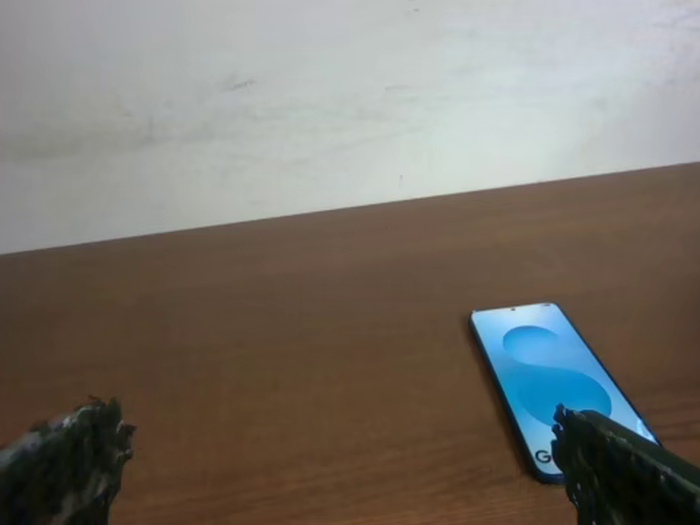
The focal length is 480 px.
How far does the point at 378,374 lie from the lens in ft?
1.169

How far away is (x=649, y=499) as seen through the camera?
7.0 cm

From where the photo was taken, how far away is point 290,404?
338mm

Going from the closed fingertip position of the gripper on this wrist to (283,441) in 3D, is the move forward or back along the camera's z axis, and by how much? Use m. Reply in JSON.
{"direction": "forward", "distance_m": 0.215}

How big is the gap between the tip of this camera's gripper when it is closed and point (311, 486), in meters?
0.211

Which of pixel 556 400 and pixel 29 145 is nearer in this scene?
pixel 556 400

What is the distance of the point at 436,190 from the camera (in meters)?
0.636

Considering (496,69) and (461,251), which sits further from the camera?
(496,69)

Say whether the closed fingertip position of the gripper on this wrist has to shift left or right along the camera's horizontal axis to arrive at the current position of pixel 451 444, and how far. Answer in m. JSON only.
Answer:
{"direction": "right", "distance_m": 0.064}

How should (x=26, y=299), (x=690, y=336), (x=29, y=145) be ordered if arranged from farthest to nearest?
(x=29, y=145)
(x=26, y=299)
(x=690, y=336)

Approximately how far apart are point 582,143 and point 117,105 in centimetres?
58.4

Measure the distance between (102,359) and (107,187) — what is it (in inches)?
10.63

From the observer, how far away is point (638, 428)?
282mm

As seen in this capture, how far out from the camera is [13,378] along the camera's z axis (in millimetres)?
392

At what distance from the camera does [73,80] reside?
52.6cm

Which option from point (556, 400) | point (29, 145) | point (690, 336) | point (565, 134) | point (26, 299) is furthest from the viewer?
point (565, 134)

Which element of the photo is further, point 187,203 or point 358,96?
point 187,203

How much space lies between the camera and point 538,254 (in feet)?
1.590

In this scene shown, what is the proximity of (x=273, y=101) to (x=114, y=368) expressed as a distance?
342 mm

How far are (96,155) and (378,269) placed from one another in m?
0.368

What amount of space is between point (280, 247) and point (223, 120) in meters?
0.168

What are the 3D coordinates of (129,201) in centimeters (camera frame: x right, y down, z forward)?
(-28.0, -7.7, 59.8)

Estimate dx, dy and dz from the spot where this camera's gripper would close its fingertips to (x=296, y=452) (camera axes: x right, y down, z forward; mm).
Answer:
(-33, 88, 206)

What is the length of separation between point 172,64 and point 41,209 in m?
0.251

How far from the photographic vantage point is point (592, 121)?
614 mm

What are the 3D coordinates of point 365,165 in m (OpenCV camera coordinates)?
(0.020, -0.124, 0.610)

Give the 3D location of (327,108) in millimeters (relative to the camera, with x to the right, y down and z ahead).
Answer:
(-27, -185, 571)
